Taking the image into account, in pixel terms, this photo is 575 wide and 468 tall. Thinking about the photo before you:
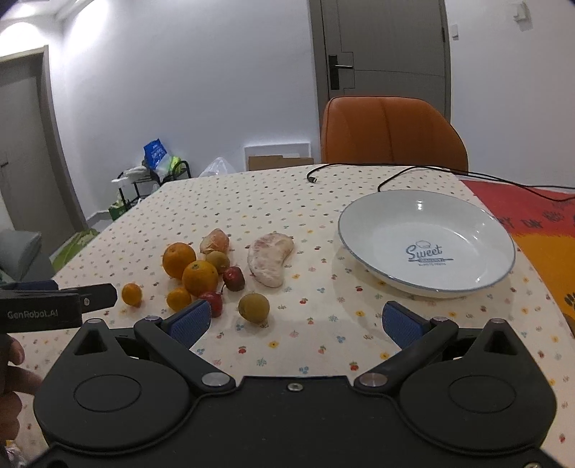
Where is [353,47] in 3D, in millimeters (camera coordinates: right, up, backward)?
(352, 1154, -1300)

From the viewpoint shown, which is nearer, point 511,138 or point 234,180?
point 234,180

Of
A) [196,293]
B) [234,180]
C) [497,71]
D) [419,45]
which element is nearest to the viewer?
[196,293]

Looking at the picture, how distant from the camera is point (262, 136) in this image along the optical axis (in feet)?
5.54

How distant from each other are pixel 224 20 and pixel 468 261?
188.8 cm

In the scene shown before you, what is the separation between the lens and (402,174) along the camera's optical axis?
1.651 ft

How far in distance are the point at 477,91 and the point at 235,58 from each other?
57.30 inches

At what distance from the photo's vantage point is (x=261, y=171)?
1.930 ft

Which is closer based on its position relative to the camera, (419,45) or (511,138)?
(511,138)

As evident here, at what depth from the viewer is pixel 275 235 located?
0.32 metres

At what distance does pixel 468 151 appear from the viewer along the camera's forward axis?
1251 mm

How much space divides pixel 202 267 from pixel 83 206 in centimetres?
277.7

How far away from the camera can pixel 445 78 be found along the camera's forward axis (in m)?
1.29

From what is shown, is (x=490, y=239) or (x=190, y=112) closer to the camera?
(x=490, y=239)

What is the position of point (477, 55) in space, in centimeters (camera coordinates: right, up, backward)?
(93.4, 93.7, -89.6)

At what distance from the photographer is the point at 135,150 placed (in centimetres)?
183.3

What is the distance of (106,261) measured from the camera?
33.1cm

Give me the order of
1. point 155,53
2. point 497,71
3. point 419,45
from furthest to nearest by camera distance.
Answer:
1. point 155,53
2. point 419,45
3. point 497,71

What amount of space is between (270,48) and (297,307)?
169.1cm

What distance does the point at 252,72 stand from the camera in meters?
1.47

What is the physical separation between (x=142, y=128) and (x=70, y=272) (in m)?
1.88

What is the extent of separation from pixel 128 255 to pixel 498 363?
1.374ft

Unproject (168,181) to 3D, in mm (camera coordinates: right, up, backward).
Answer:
(-915, 412, -1757)
